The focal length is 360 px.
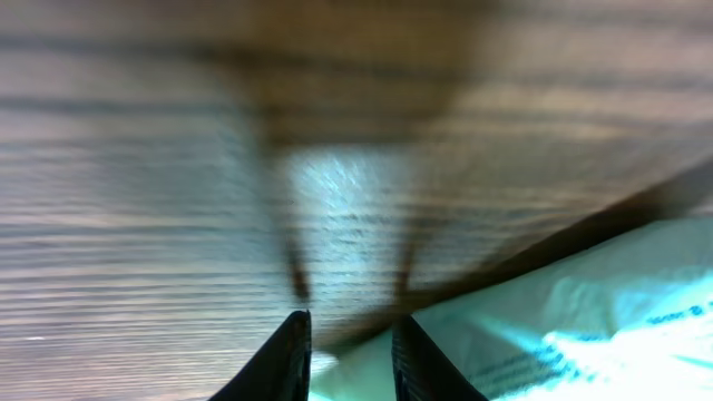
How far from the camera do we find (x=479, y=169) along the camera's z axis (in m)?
0.071

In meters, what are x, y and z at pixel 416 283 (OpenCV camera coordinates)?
(0.017, 0.022, 0.096)

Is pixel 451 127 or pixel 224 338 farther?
pixel 224 338

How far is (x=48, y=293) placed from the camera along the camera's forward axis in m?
0.089

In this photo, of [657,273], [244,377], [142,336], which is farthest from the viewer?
[142,336]

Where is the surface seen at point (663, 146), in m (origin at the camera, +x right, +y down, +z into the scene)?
(0.060, -0.010, 0.069)

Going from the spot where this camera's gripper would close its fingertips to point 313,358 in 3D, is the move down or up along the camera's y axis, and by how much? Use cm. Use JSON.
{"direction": "down", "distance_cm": 1.9}

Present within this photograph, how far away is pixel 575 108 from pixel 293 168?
0.051 metres

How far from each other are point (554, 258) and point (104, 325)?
0.125 meters

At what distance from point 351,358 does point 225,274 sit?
57mm

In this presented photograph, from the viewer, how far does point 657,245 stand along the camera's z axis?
8.5cm

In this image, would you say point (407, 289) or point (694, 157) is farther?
point (407, 289)

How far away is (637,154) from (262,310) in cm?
9.6

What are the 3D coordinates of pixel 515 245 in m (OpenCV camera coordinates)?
(0.040, 0.011, 0.088)

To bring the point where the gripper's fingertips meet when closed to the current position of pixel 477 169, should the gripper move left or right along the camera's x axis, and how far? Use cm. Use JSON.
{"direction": "right", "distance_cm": 2.5}

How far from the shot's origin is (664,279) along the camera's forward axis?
8.5 cm

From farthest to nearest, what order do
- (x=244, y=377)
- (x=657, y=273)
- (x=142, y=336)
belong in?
1. (x=142, y=336)
2. (x=657, y=273)
3. (x=244, y=377)

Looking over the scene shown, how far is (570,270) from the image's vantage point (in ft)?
0.304

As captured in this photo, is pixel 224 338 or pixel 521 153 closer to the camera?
pixel 521 153

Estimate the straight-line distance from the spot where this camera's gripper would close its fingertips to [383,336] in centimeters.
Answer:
2.3

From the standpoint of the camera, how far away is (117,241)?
0.078m

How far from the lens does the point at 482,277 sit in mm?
97

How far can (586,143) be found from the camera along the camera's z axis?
68mm

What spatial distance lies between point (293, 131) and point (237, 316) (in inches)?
2.52

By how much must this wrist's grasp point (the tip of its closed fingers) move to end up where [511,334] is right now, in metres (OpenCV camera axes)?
(0.044, 0.002, 0.004)

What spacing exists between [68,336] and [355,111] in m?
0.109

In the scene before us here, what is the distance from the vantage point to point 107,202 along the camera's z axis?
0.071 m
